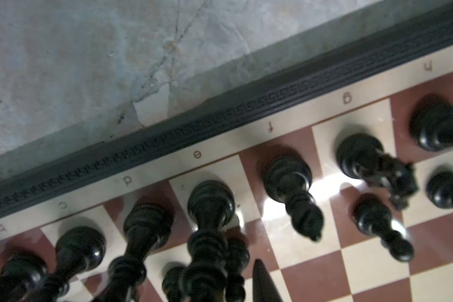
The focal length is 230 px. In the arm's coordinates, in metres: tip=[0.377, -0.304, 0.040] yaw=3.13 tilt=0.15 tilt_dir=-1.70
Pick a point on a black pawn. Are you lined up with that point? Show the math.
Black pawn: at (235, 267)
Going straight down, the gripper lands at: (235, 270)
Gap right in the picture ≈ 0.000 m
Gap up in the picture ≈ -0.003 m
Picture right, in the arm's axes = (cos(yaw), sin(yaw)) = (cos(3.13), sin(3.13)) = (-1.000, 0.012)
Picture up, in the arm's axes = (-sin(yaw), cos(yaw)) = (-0.012, -1.000)
Move = gap right × picture right + gap up × picture up = 0.000 × (-1.000, 0.012) + (-0.003) × (-0.012, -1.000) = (0.000, 0.003) m
New position = tip + move = (0.377, -0.304) + (0.000, 0.003) = (0.377, -0.301) m
Distance to move = √(0.000² + 0.003²) = 0.003 m
Lined up (within 0.02 m)? 0.003 < 0.02, so yes
